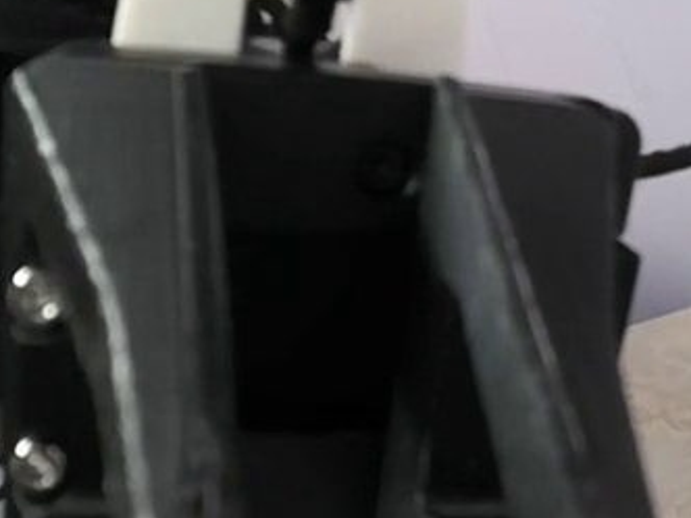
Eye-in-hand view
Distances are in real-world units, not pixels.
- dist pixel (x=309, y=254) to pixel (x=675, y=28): 25 in
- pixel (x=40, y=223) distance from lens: 4 in
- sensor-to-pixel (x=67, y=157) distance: 4 in
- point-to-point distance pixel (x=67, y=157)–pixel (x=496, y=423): 2 in
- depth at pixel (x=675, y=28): 28 in
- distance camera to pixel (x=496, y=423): 4 in
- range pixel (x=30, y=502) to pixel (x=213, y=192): 2 in
